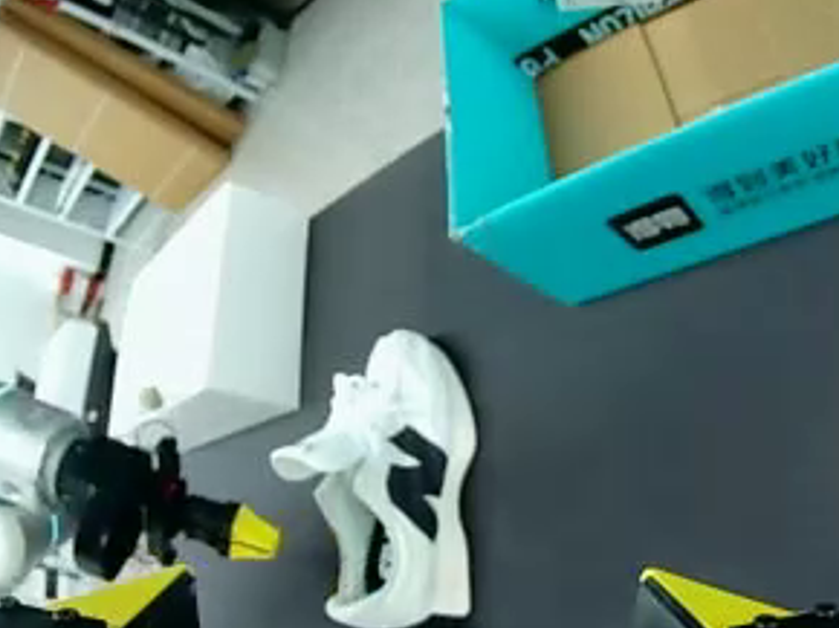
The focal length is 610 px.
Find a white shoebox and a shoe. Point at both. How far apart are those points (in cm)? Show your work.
White shoebox: pixel (206, 368), depth ≈ 70.5 cm
Shoe: pixel (389, 455), depth ≈ 52.1 cm
Gap across the image ≈ 23.9 cm
Depth gap = 70.5 − 52.1 = 18.4 cm
Straight-line distance = √(gap across the image² + depth gap²) = √(23.9² + 18.4²) = 30.2 cm
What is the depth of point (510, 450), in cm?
53.9
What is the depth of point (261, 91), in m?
3.351
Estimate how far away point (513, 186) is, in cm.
50.4
